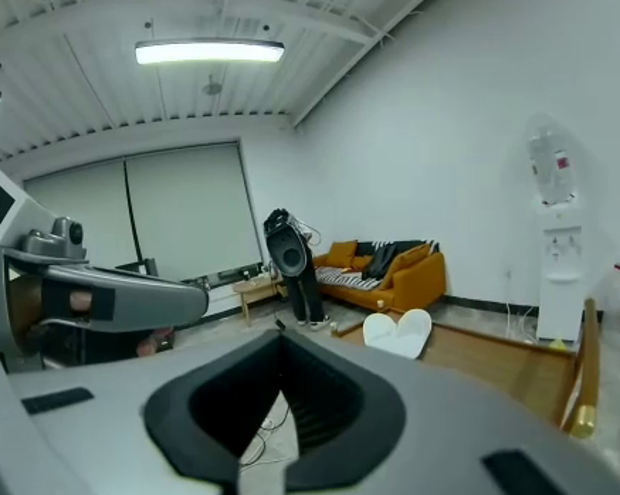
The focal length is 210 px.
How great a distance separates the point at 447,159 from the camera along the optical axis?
1.624 meters

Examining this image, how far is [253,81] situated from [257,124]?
0.872 meters

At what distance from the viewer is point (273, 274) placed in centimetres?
281.3

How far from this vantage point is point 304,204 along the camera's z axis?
342.2 centimetres

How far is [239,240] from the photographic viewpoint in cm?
313.4

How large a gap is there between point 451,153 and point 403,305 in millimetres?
1326

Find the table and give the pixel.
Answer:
(504, 355)

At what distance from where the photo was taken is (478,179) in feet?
4.766

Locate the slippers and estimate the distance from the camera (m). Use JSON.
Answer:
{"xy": [400, 331], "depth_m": 0.658}

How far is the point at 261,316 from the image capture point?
2.674 meters

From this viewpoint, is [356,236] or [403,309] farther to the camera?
[356,236]

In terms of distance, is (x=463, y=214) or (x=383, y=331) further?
(x=463, y=214)

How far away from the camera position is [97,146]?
186.8cm

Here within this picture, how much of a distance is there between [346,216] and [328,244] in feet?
2.099

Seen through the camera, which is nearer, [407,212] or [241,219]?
[407,212]

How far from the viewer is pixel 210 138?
8.651ft

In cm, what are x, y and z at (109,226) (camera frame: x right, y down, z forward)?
(-275.4, -24.5, 220.4)

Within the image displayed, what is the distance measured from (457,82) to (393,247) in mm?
1663

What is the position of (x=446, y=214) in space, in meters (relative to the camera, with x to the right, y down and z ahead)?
(1.249, -0.277, 1.800)
